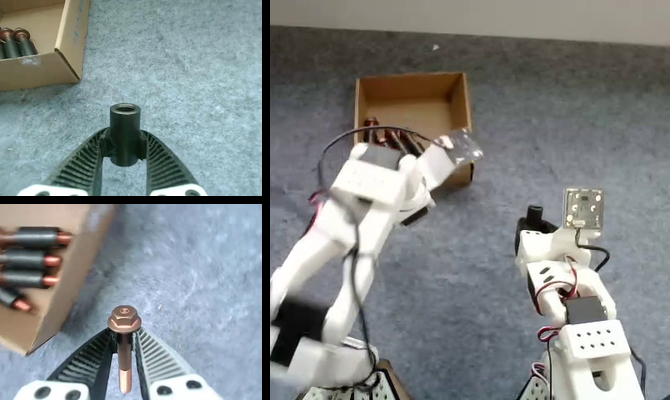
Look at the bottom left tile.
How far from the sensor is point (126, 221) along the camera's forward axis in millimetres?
152

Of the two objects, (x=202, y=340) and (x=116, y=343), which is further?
(x=202, y=340)

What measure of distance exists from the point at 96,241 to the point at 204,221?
86 mm

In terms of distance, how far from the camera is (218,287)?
158 mm

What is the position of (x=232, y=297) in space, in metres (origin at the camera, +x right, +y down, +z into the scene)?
(0.087, -0.004, 0.158)

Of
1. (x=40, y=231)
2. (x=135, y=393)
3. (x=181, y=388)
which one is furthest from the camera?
(x=135, y=393)

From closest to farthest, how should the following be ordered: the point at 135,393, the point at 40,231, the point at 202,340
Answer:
the point at 40,231 < the point at 202,340 < the point at 135,393

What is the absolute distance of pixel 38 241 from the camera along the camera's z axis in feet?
0.499

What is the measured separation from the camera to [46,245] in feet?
0.509

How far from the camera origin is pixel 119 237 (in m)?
0.157

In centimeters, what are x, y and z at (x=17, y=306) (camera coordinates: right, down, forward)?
(-10.9, 0.5, 17.9)

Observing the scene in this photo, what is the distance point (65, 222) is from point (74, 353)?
116 millimetres

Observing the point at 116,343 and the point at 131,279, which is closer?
the point at 116,343

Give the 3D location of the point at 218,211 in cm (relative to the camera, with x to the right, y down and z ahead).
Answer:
(6.6, -6.9, 14.1)

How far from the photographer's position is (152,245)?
15.5 cm

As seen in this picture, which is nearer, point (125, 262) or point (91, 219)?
point (91, 219)

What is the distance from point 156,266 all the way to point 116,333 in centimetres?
7.3

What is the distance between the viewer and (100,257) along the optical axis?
0.165 m

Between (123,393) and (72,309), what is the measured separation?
4.27 inches

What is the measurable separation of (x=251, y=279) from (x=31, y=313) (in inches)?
8.17

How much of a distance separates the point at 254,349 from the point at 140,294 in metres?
0.115

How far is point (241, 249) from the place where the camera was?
0.480ft

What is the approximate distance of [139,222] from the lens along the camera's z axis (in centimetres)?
15.1
